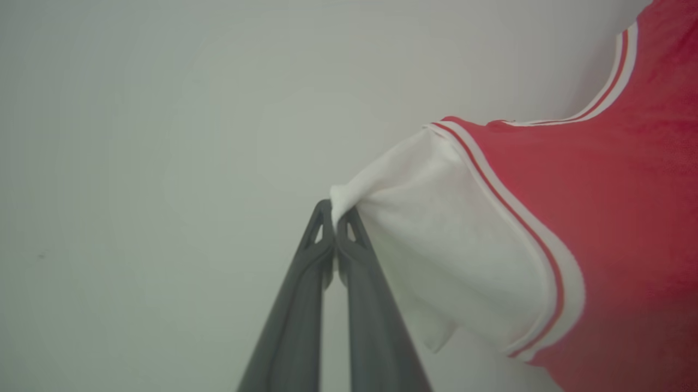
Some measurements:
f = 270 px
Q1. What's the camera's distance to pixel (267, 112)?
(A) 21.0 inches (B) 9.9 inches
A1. B

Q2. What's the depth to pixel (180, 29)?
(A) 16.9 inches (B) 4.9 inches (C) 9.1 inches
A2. C

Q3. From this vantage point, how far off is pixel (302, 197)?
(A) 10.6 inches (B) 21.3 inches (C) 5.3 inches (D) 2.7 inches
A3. A

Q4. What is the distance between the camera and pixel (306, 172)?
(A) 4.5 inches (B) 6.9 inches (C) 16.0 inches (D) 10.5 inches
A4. D

